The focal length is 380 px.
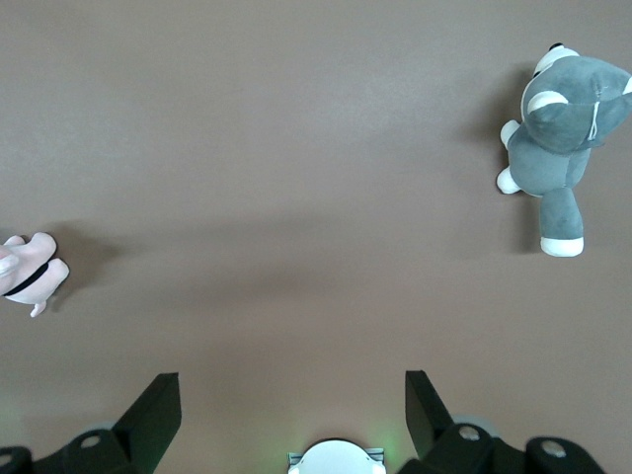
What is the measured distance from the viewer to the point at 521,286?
64.7 centimetres

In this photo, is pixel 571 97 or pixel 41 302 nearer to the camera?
pixel 571 97

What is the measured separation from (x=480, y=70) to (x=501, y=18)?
0.076 m

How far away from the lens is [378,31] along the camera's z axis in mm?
572

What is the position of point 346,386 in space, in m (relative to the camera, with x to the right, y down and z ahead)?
(0.051, 0.273, 0.703)

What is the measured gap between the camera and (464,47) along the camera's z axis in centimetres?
57.1

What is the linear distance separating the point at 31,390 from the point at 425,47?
0.936 m

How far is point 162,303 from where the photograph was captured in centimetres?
68.2

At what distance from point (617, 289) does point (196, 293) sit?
2.376ft

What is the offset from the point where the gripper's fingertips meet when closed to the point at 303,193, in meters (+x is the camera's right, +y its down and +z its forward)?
(-0.013, -0.134, 0.466)

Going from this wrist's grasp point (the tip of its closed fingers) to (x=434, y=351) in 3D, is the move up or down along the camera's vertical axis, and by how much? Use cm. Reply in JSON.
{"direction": "down", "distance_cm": 14.1}

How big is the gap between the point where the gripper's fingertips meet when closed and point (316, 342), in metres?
0.537

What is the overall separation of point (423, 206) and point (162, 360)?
0.546 metres

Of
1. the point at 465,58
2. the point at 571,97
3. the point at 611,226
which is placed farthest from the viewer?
the point at 611,226

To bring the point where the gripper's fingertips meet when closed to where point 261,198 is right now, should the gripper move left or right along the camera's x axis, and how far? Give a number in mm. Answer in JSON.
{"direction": "left", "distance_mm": 84}

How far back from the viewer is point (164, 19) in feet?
1.904

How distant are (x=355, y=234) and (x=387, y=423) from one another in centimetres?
36.8

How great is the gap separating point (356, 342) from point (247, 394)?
9.13 inches

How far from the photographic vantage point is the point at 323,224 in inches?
25.16

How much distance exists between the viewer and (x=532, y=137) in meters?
0.505

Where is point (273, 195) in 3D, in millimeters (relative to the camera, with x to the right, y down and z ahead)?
(-75, -72, 632)

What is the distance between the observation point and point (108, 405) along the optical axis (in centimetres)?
73.2

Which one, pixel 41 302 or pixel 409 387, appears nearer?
pixel 409 387

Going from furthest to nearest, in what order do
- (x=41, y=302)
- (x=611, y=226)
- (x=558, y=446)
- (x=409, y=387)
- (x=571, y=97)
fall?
(x=41, y=302) → (x=611, y=226) → (x=571, y=97) → (x=409, y=387) → (x=558, y=446)

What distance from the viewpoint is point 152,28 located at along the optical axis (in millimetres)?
584

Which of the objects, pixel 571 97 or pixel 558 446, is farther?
pixel 571 97

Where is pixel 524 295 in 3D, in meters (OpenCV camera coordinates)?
(0.354, 0.098, 0.650)
